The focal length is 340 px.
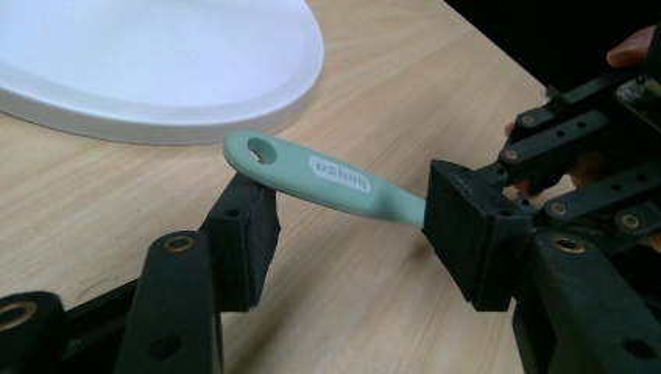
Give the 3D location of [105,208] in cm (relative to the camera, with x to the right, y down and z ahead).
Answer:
(-7.9, 0.7, 11.8)

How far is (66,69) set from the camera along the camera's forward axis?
0.130 metres

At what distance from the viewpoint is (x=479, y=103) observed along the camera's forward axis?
1.018ft

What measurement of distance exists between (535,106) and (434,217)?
0.352 metres

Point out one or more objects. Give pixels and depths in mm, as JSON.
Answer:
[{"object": "mint-green plastic utensil handle", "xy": [328, 178], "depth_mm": 96}]

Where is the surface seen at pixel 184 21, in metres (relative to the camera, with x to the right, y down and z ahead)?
(-0.077, -0.088, 0.178)

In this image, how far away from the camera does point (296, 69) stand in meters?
0.197

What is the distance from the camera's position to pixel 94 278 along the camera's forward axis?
105 mm

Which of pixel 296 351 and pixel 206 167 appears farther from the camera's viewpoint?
pixel 206 167

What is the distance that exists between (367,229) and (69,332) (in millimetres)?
124

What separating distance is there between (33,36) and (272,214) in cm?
12.5

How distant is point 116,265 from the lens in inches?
4.32

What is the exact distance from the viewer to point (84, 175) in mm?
121

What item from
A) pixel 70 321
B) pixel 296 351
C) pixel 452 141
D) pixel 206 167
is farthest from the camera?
pixel 452 141

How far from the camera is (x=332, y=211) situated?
0.534 ft

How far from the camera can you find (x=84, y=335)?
61mm

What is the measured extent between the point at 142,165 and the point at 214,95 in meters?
0.046

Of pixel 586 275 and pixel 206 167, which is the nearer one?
pixel 586 275
